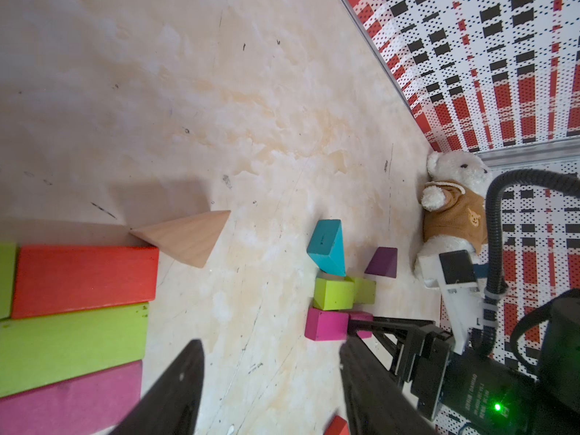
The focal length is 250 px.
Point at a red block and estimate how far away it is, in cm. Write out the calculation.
Position in the image: (83, 281)
Edge pixels: (84, 309), (85, 246)
Size in the image = √((85 - 84)² + (309 - 246)²) = 63 px
Physical size ≈ 2.9 cm
Distance = focal length × physical size / size in the image = 250 × 2.9 / 63 = 11.5 cm
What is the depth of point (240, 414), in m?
0.203
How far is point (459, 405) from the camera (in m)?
0.216
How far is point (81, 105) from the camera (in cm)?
13.6
